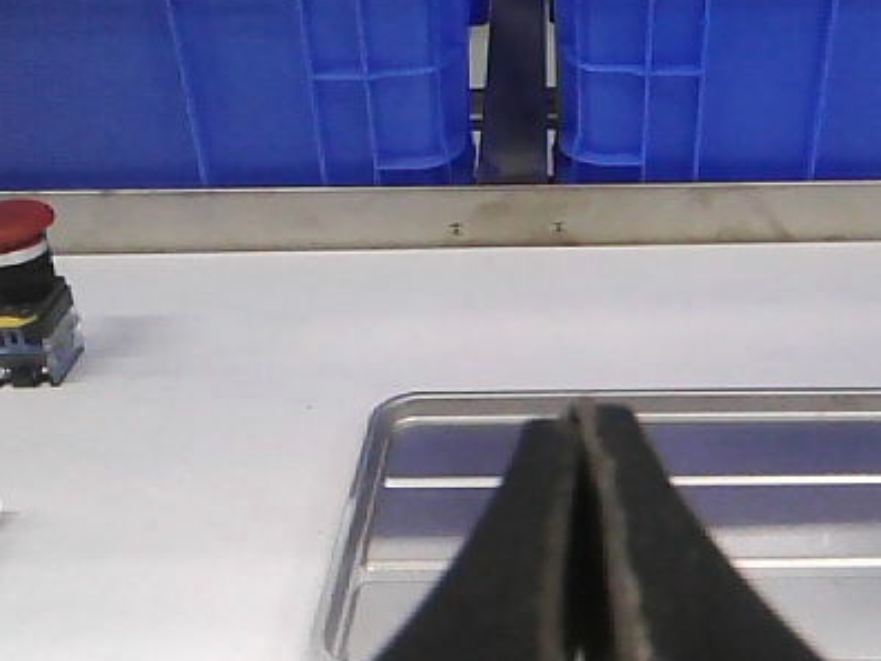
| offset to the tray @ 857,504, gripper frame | Right: 4.1 inches, down: 7.0 inches and forward: 9.6 inches. |
